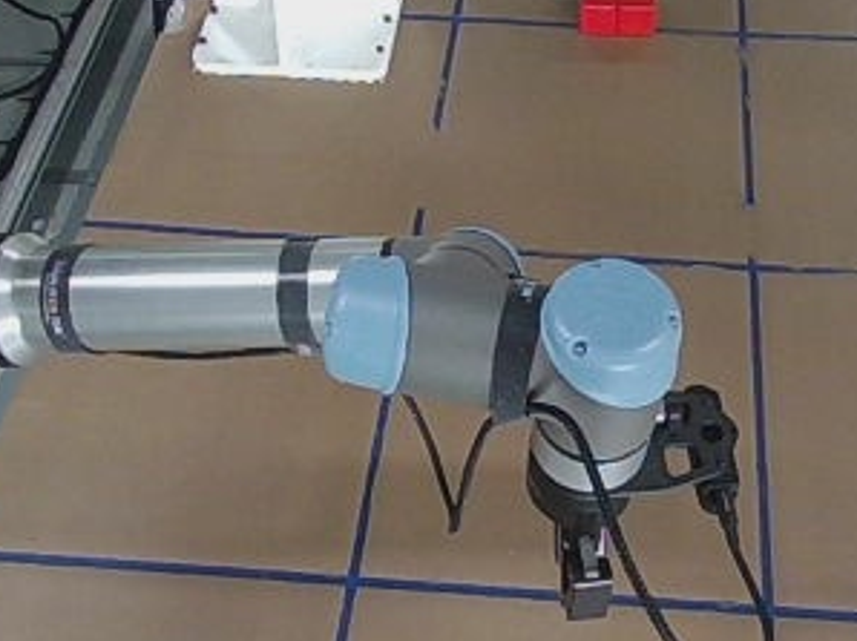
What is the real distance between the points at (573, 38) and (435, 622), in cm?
80.9
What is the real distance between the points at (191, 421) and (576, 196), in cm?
51.4
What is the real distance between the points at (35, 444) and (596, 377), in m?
0.798
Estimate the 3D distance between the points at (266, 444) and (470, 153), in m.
0.450
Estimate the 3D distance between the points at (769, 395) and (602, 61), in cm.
54.2
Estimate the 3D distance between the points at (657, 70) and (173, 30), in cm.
66.4
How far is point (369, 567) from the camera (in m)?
1.030
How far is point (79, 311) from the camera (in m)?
0.715
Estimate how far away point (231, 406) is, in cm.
113.2
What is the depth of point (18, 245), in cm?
73.0
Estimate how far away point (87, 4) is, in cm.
259.1
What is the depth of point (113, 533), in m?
1.051
